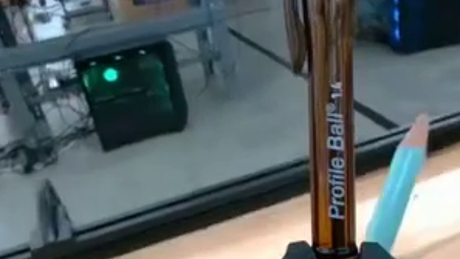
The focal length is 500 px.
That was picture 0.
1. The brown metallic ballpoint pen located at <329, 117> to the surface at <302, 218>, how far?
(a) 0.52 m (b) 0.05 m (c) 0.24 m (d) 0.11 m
c
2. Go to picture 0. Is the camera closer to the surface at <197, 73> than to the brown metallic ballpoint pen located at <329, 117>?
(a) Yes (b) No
b
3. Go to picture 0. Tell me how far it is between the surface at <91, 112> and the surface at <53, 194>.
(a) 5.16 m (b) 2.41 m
b
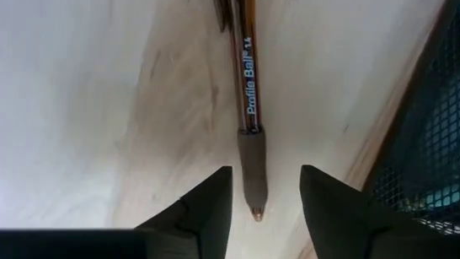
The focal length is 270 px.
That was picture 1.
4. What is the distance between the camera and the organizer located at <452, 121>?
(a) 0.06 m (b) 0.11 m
b
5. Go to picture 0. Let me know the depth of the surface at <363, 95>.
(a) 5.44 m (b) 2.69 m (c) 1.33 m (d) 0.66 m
b
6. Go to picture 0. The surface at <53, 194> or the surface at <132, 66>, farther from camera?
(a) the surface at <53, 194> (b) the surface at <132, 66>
b
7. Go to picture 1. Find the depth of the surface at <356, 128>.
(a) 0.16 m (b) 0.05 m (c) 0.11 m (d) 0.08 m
c
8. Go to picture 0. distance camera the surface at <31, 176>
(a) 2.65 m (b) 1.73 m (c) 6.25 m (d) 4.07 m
a
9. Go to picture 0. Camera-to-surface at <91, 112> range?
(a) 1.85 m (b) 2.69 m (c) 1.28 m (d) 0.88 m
b
